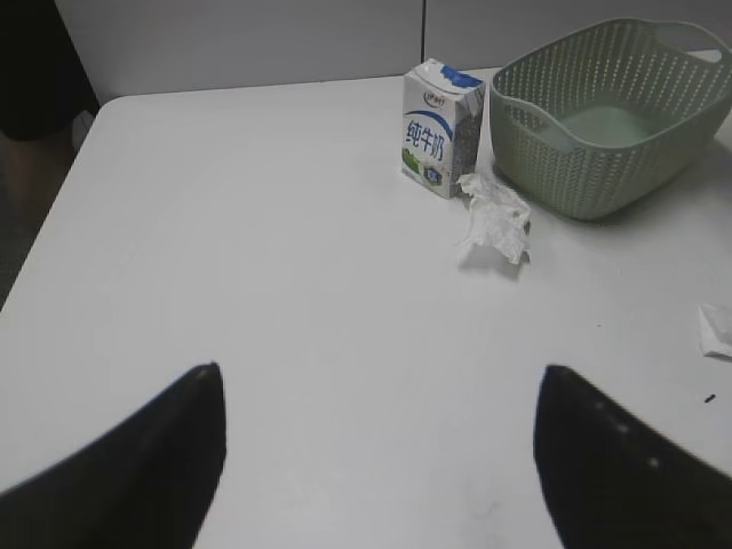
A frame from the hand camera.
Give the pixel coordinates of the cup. I'd need a view that shows the cup, and this one doesn't.
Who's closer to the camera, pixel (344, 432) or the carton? Weighing pixel (344, 432) against the carton for camera distance, the nearer is pixel (344, 432).
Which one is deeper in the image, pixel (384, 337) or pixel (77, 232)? Between pixel (77, 232) and pixel (384, 337), the one lying at greater depth is pixel (77, 232).
